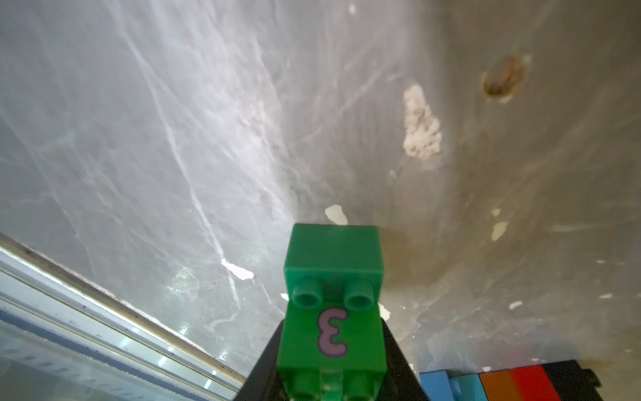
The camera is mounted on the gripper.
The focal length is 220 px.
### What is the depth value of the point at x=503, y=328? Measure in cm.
11.4 centimetres

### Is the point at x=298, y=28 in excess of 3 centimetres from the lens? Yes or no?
Yes

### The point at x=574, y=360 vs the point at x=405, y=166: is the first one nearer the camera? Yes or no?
No

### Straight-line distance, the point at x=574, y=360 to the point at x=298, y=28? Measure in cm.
22.1 centimetres

